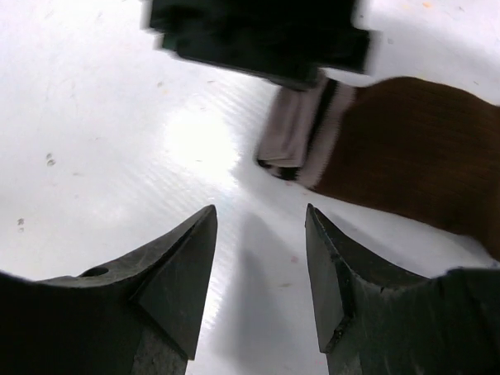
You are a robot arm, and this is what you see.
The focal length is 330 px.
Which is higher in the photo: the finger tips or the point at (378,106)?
the point at (378,106)
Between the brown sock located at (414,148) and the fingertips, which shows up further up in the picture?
the brown sock located at (414,148)
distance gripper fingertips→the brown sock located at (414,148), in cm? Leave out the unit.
9.7
